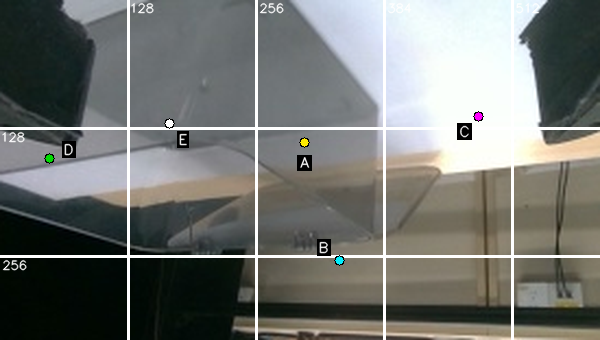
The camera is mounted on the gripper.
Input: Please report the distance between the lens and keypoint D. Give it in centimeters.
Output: 26.0
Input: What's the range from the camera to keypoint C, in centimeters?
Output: 33.6
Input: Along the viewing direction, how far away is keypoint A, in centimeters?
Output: 25.1
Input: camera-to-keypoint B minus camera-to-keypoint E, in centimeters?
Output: 148.0
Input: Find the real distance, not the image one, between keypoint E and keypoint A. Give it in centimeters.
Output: 6.8
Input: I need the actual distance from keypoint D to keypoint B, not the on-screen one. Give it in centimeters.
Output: 150.3
